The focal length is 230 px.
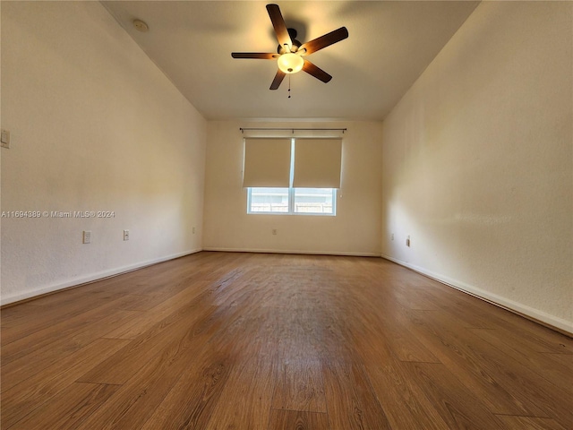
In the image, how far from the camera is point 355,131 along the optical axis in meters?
4.18

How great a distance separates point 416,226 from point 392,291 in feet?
4.40

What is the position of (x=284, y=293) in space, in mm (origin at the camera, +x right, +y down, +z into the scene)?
(-17, 590, 1722)

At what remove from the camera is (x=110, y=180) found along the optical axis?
2.13m

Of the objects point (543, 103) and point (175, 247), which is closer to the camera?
point (543, 103)

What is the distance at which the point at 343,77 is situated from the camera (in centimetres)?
290

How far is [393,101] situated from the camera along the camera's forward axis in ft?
11.4

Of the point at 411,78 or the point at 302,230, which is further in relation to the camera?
the point at 302,230

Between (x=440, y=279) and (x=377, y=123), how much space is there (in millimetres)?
2991

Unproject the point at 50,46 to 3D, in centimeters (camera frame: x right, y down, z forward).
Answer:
(-163, -117, 158)

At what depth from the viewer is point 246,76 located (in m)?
2.91

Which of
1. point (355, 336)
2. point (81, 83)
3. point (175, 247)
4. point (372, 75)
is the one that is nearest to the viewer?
point (355, 336)

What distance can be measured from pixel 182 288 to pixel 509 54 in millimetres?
2928

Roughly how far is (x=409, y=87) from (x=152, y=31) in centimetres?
311

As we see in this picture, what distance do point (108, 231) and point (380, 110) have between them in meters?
4.07

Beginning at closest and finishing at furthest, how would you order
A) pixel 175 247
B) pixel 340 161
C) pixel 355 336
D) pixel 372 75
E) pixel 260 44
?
1. pixel 355 336
2. pixel 260 44
3. pixel 372 75
4. pixel 175 247
5. pixel 340 161

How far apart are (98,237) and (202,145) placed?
264cm

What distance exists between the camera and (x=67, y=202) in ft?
5.67

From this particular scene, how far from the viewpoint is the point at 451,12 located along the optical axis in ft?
6.46

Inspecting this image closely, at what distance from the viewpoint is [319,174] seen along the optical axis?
4.16m

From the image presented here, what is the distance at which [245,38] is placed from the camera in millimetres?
2299

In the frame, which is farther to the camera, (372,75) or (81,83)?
(372,75)

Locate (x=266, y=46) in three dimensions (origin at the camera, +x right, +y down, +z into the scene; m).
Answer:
(-0.21, -1.76, 2.39)
